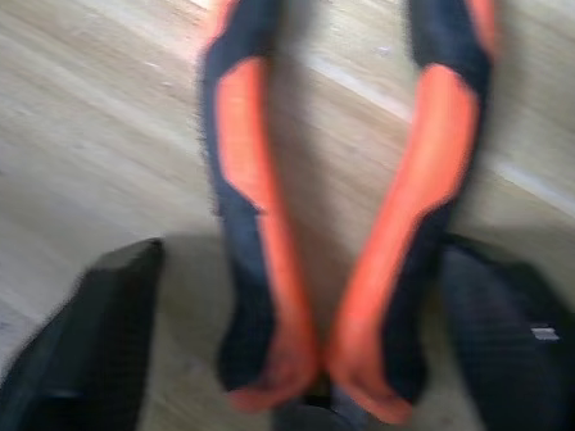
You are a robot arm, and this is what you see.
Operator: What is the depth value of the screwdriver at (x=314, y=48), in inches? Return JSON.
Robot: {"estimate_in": null}
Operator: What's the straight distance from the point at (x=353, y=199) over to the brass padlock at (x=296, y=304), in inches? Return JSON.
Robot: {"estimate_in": null}
Operator: Estimate how far from the lens the orange-and-black pliers at (x=248, y=222) is. Measure in inches. Return JSON.
Robot: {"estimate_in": 3.7}
Operator: Find the depth of the point at (x=526, y=193). Measure in inches. Return JSON.
Robot: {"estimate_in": 4.4}
